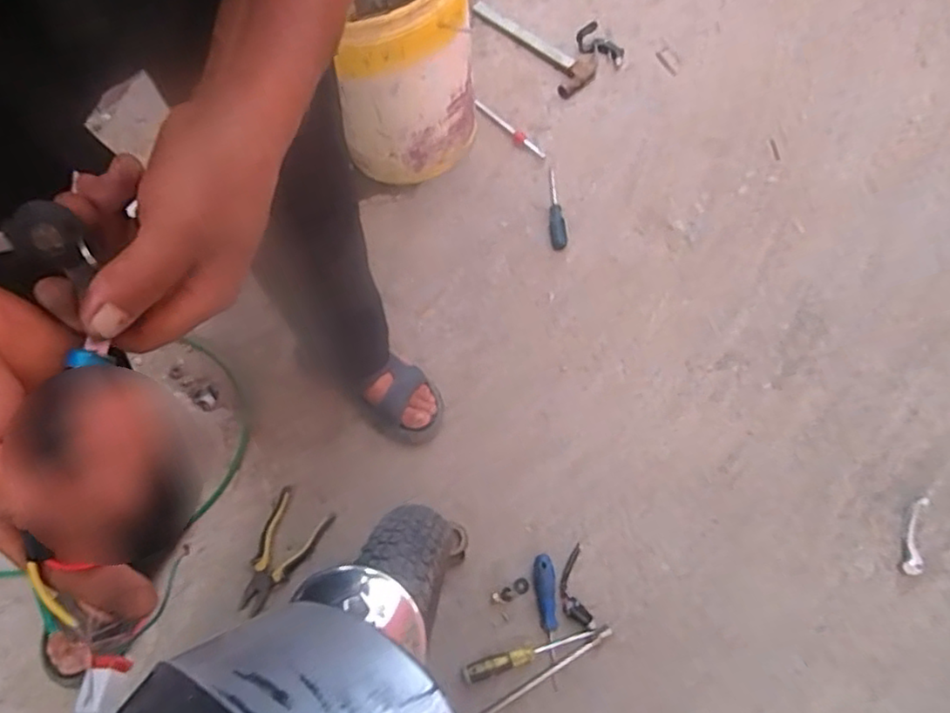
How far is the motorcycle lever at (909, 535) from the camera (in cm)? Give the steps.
Edges: (919, 496), (912, 577)
Real size parallel to the image plane: about 11.5 cm
Apparent size = sqrt((919 - 912)^2 + (577 - 496)^2) = 81 px
Focal length: about 640 px
Depth = focal length * real size / apparent size = 640 * 11.5 / 81 = 90.9 cm
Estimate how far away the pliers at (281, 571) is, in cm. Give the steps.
Edges: (291, 486), (249, 615)
Real size parallel to the image plane: about 21.5 cm
Apparent size = sqrt((291 - 249)^2 + (615 - 486)^2) = 136 px
Depth = focal length * real size / apparent size = 640 * 21.5 / 136 = 101.2 cm
